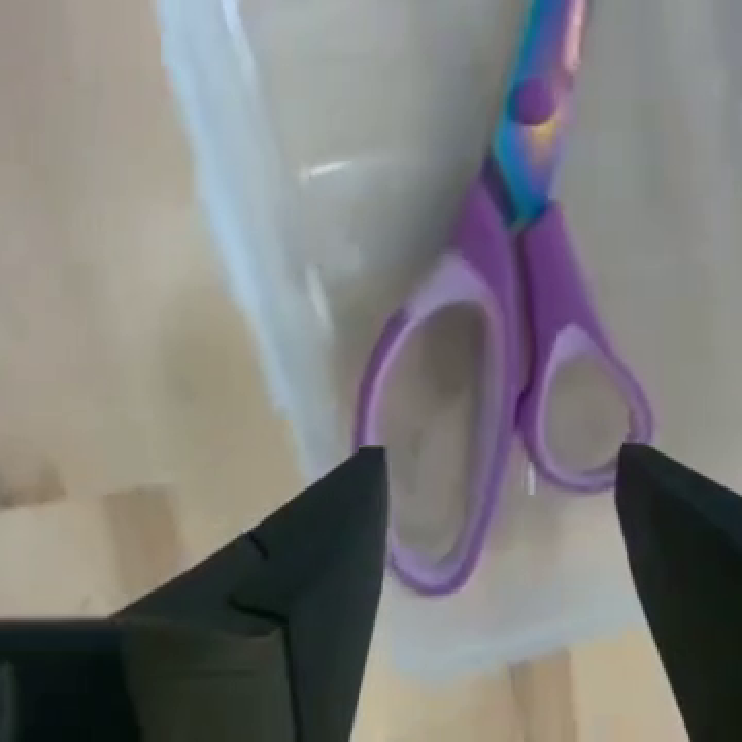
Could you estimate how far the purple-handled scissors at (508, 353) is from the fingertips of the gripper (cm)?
About 6.9 cm from the purple-handled scissors at (508, 353).
